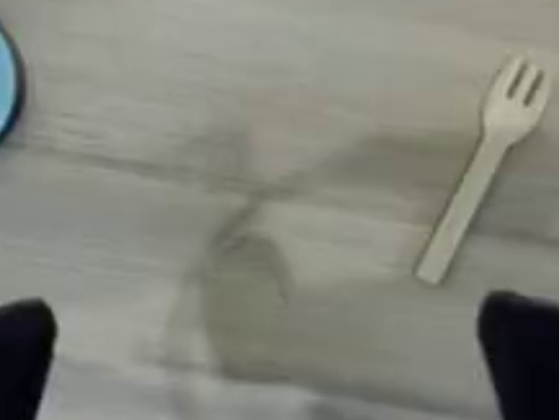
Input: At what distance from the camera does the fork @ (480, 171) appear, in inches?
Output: The depth is 17.4 in.
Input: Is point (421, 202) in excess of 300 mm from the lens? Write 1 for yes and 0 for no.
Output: 1
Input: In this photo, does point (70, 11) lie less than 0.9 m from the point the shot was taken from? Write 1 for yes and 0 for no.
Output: 1
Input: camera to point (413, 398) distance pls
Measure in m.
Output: I'd estimate 0.450 m.
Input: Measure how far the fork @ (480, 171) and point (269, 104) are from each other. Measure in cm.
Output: Close to 10.4 cm.
